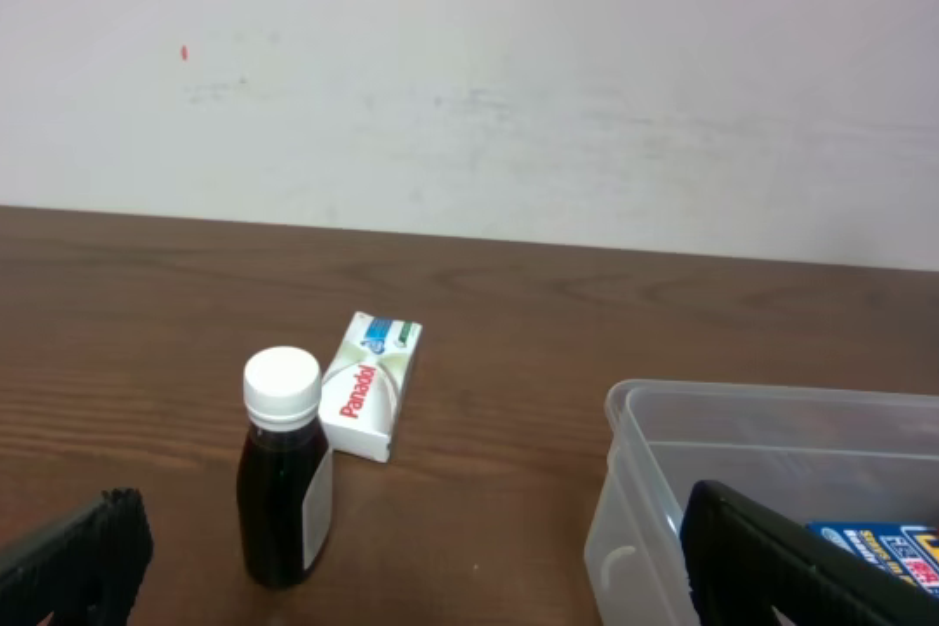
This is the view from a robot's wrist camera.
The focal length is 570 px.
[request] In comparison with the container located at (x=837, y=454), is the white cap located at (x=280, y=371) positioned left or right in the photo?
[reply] left
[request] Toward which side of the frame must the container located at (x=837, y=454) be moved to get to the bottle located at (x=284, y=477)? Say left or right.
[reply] left
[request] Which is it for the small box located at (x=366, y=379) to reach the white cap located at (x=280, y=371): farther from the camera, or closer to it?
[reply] closer
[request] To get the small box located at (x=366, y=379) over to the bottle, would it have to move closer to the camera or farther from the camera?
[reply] closer
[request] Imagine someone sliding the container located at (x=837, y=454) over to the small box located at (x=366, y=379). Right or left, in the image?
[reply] left
